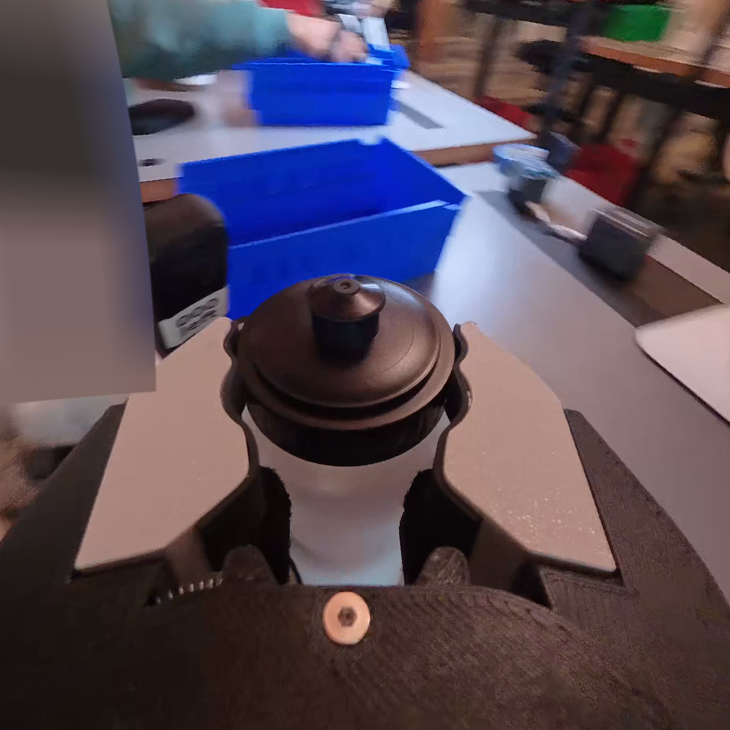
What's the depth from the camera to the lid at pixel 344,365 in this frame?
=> Along the camera's viewing axis, the lid at pixel 344,365 is 0.106m out.
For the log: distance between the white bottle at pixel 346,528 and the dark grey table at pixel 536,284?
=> A straight line from the white bottle at pixel 346,528 to the dark grey table at pixel 536,284 would be 0.371m long.
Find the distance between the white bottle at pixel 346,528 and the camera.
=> By my estimate, the white bottle at pixel 346,528 is 0.284m from the camera.
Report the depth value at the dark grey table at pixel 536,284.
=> The z-distance from the camera to the dark grey table at pixel 536,284 is 0.489m.
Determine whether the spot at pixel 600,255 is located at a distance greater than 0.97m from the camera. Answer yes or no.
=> no
